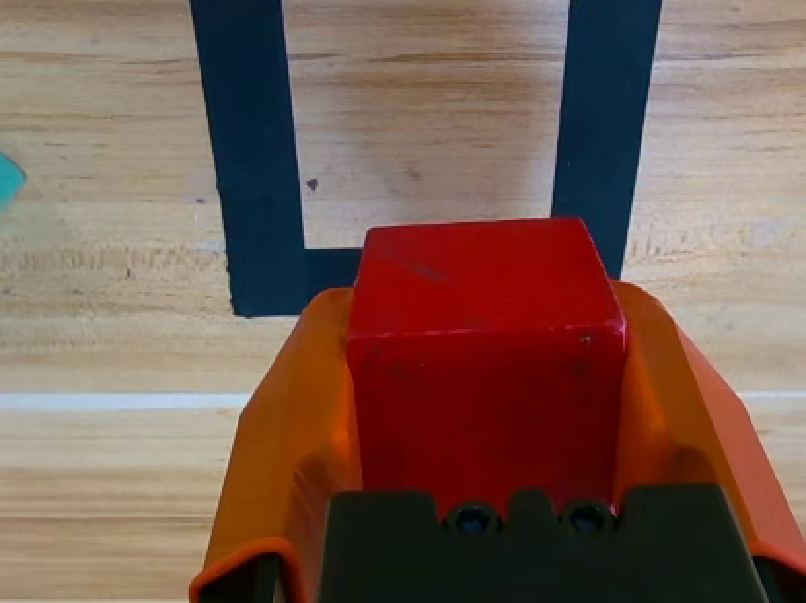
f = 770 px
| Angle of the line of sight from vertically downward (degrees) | 32 |
